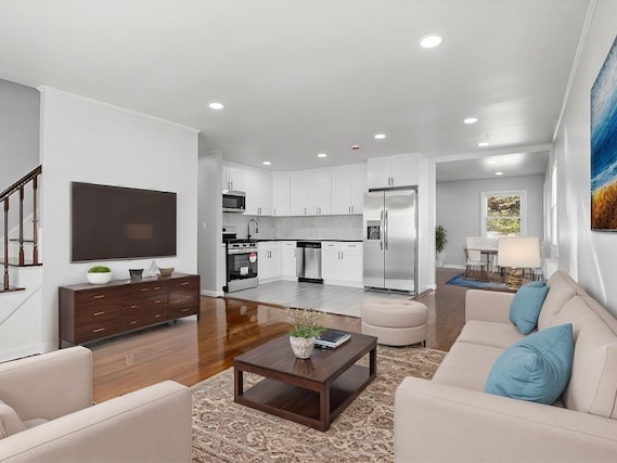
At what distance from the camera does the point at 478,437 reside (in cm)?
119

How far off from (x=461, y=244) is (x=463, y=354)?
8.94 m

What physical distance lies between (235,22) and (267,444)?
261 cm

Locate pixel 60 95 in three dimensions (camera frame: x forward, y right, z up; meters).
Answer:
(3.54, -2.47, 1.35)

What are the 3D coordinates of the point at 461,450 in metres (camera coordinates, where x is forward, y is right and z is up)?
(1.22, 0.52, -0.75)

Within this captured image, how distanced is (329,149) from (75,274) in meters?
4.07

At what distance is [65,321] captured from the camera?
3.47 meters

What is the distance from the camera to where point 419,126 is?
15.6 ft

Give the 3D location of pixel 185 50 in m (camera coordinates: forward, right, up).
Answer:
(2.77, -0.95, 1.41)

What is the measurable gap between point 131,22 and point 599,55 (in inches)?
117

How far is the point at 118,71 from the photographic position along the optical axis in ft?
10.2

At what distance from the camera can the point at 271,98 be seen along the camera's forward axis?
12.3 ft

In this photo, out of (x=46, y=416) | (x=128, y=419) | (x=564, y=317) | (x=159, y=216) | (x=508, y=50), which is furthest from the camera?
(x=159, y=216)

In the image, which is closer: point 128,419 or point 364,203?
point 128,419

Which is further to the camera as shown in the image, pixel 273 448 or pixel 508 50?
pixel 508 50

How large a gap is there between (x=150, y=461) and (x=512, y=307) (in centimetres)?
259

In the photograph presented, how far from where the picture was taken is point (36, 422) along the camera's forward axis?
1.38 meters

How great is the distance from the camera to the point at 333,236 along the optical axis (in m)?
8.26

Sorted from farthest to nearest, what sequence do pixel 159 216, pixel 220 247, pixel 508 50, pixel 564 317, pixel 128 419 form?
pixel 220 247
pixel 159 216
pixel 508 50
pixel 564 317
pixel 128 419

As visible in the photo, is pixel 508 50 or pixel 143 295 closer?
pixel 508 50

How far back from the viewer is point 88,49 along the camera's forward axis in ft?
9.07

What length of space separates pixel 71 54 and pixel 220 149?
3.27 metres

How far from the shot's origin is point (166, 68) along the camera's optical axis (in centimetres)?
309
